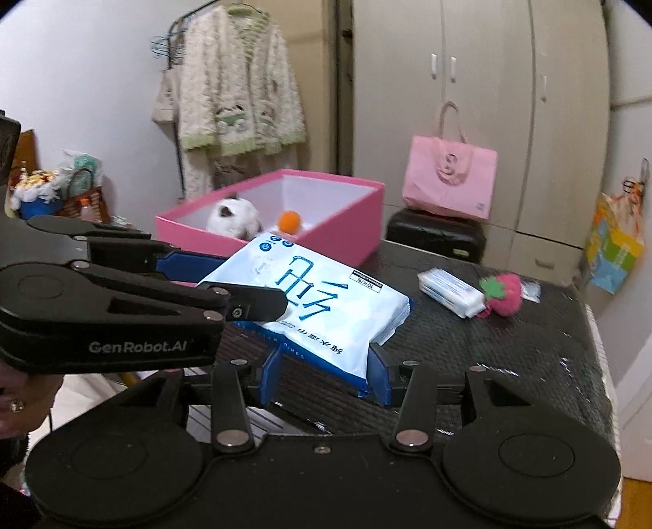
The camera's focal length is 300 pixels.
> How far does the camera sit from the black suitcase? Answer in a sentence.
The distance between the camera and the black suitcase comes out to 949 mm.
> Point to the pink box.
x=346, y=236
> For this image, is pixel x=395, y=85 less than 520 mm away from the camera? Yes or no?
No
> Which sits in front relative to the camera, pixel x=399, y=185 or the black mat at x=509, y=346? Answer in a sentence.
Between pixel x=399, y=185 and the black mat at x=509, y=346, the lens is nearest to the black mat at x=509, y=346.
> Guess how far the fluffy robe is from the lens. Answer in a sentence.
In camera coordinates, the fluffy robe has a depth of 912 mm.
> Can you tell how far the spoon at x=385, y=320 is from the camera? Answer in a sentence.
I can't find the spoon in this picture.
